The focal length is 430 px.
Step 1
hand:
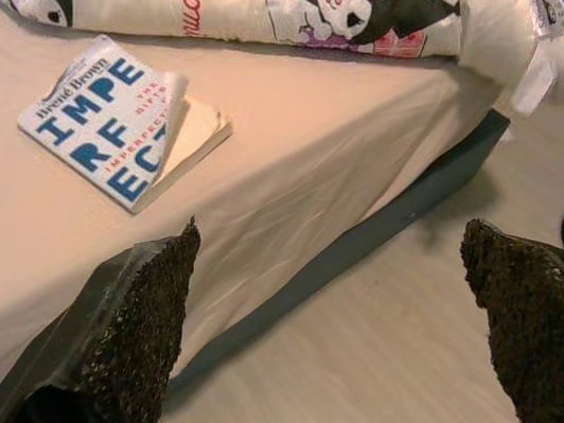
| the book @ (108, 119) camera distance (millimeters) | 491 |
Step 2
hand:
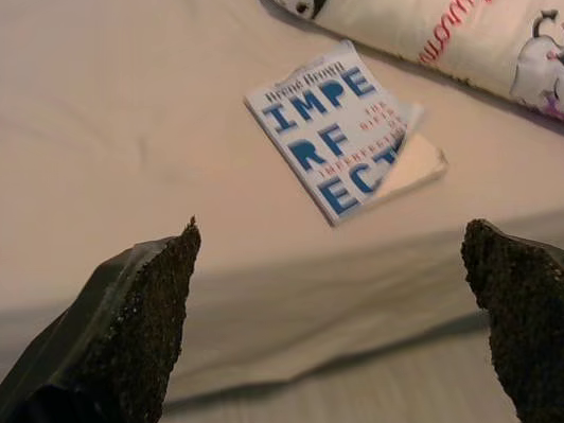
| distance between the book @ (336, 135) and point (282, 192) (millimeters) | 95 |
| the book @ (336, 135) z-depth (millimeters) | 480 |
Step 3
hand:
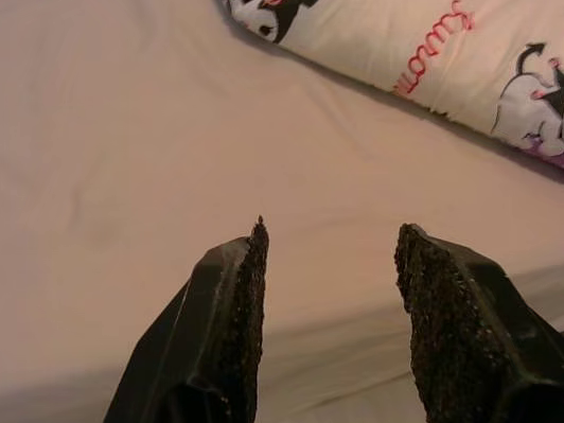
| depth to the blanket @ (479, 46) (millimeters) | 450 |
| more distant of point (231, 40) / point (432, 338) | point (231, 40) |
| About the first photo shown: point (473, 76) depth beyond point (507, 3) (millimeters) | 98 |
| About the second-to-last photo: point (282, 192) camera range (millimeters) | 446 |
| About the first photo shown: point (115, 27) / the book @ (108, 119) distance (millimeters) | 165 |
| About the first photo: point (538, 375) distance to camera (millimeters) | 76 |
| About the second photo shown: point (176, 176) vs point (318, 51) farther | point (318, 51) |
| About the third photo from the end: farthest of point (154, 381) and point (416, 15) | point (416, 15) |
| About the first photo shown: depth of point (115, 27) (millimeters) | 575 |
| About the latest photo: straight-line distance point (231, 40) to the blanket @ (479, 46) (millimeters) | 290 |
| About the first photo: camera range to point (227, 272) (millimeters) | 546 |
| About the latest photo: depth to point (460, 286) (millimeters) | 73 |
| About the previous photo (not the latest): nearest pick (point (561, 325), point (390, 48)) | point (561, 325) |
